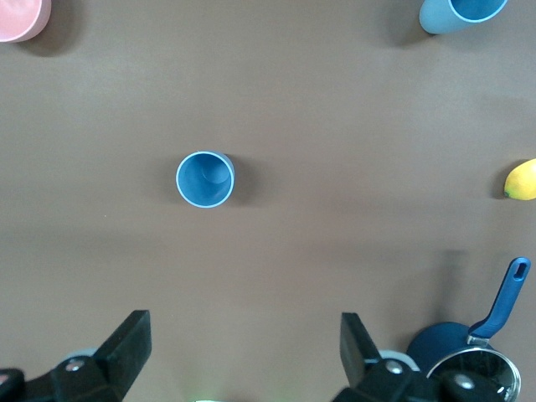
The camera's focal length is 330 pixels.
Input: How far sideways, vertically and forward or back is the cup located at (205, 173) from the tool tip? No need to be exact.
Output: You'd move 9 centimeters left, 6 centimeters up and 39 centimeters forward.
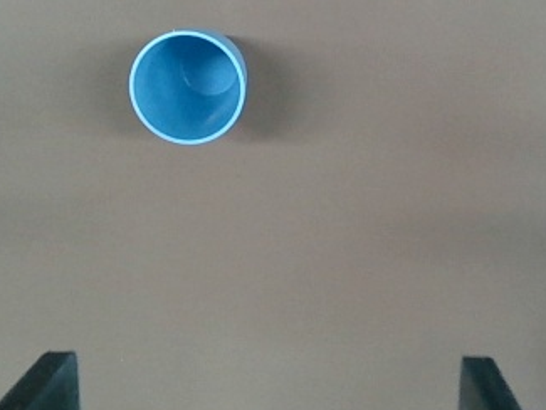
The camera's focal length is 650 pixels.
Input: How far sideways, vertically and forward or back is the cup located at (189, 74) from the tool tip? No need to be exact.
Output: You'd move 9 centimeters left, 7 centimeters up and 39 centimeters forward.
